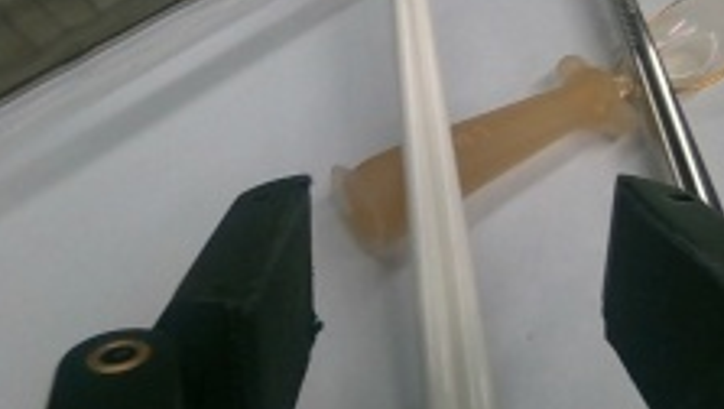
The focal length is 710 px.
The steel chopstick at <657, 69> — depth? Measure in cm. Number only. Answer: 18.5
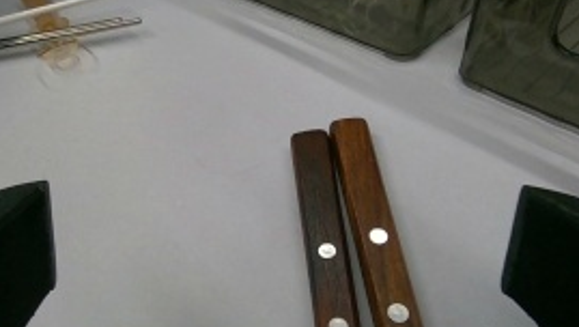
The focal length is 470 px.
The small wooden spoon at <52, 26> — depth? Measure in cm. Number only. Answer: 29.5
